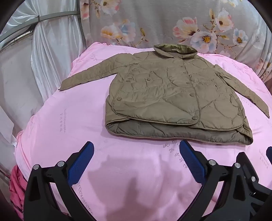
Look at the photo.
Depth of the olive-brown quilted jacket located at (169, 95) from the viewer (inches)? 11.2 inches
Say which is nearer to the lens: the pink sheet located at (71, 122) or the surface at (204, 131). the surface at (204, 131)
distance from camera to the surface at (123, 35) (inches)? 24.7 inches
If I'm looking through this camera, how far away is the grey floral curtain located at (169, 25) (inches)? 19.5 inches
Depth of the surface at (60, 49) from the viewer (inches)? 16.6 inches
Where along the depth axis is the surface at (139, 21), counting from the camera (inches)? 20.2 inches
